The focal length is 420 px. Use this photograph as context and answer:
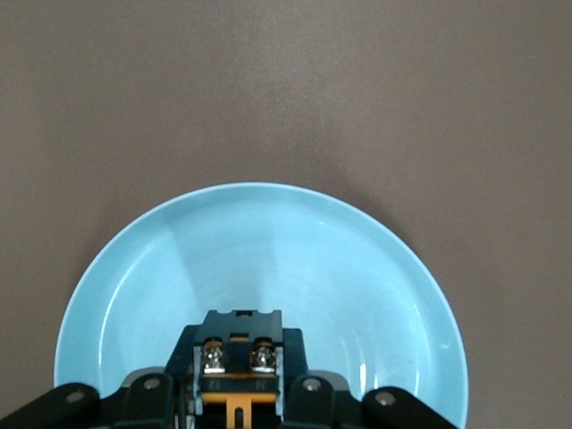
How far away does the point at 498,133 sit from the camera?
199mm

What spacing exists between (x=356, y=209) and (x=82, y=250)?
0.442 ft

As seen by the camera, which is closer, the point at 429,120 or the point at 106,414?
the point at 106,414

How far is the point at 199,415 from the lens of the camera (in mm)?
139

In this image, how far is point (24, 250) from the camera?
0.206 metres

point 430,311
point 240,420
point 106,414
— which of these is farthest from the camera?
point 430,311

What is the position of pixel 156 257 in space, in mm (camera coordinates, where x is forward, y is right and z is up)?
(199, -61, -20)

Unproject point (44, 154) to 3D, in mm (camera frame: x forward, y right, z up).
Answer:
(202, -119, 30)

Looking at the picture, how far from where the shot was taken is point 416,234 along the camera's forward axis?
0.203m

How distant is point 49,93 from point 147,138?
5.4 centimetres

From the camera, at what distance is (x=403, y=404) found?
109mm

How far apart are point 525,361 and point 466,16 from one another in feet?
0.543

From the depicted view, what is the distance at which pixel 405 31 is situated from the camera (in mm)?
196

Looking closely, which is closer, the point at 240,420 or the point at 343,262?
the point at 240,420

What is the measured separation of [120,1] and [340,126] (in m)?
0.120

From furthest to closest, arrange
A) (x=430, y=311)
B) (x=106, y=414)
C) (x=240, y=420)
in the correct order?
(x=430, y=311), (x=240, y=420), (x=106, y=414)

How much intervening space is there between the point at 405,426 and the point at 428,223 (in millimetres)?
119

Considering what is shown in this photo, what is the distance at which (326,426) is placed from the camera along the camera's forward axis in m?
0.095

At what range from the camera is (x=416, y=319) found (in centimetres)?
19.8

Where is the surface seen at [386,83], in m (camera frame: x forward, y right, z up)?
(0.198, 0.047, 0.061)

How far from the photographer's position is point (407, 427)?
3.95 inches

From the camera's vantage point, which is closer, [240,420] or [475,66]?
[240,420]

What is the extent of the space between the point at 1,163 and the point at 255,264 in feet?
0.447
